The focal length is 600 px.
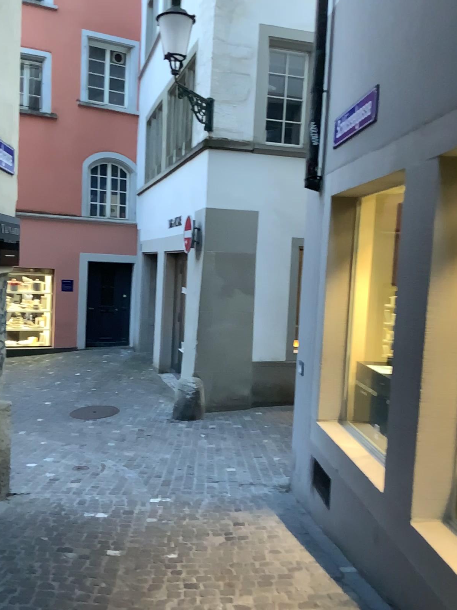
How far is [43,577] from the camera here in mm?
3305

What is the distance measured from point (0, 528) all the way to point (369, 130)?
139 inches

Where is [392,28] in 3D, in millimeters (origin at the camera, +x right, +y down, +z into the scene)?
(903, -1523, 3353)

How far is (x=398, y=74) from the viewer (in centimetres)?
323

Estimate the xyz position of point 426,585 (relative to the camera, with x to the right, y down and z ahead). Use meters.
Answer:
(0.86, 1.22, 2.64)

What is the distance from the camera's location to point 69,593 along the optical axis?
3.11 meters

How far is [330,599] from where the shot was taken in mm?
3093

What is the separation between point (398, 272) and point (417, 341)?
397 mm

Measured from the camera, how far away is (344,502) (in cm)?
382

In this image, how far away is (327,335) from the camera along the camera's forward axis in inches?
187

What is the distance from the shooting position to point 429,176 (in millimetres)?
2854

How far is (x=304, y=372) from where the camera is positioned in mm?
4807

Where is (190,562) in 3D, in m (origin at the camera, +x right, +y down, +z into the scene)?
(-0.23, 1.56, 3.64)

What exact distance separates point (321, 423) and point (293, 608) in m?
1.78

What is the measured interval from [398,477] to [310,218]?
240 cm

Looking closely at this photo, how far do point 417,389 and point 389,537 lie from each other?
0.76m

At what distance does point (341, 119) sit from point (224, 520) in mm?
2999

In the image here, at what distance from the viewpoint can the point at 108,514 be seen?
4.56 meters
